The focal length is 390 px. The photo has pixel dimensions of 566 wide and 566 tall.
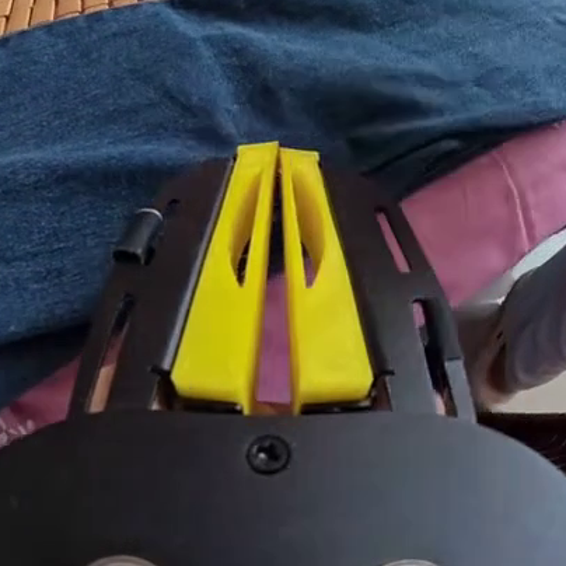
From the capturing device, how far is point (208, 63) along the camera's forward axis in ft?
0.691

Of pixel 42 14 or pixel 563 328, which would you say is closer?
pixel 42 14

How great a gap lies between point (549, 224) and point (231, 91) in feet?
0.747

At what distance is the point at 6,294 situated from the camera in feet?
0.485

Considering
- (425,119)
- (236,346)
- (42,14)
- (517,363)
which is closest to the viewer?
(236,346)

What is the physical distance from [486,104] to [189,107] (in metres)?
0.180

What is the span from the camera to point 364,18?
0.755 feet

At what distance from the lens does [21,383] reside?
147 mm

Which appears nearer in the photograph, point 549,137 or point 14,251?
point 14,251

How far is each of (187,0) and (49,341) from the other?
248mm

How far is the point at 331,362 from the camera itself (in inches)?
2.91

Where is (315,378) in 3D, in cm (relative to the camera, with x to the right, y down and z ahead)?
(0.6, 1.7, 7.2)

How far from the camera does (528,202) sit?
220 mm

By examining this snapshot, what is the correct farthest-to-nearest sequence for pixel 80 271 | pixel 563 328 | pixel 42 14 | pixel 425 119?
1. pixel 563 328
2. pixel 42 14
3. pixel 425 119
4. pixel 80 271

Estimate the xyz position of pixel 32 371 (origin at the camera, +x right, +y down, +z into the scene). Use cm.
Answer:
(-10.1, 4.3, 14.8)

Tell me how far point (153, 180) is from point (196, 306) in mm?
119

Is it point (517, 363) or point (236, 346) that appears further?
point (517, 363)

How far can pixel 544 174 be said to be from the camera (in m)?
0.220

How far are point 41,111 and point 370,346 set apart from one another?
23.1 centimetres

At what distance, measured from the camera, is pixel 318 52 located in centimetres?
21.7

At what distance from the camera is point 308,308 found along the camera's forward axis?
80mm

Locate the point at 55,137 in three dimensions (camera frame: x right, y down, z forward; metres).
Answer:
(-0.131, -0.073, 0.191)
